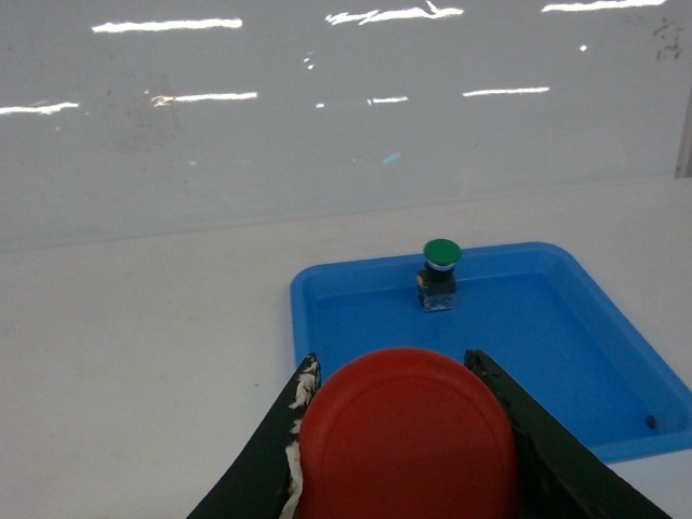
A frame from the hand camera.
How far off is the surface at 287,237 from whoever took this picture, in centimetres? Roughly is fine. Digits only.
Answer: 59
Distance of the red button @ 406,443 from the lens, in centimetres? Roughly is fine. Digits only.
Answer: 7
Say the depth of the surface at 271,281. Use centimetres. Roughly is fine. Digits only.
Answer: 52
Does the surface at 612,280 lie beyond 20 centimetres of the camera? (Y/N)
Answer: Y
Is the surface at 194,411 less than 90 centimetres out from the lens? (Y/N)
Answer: Y
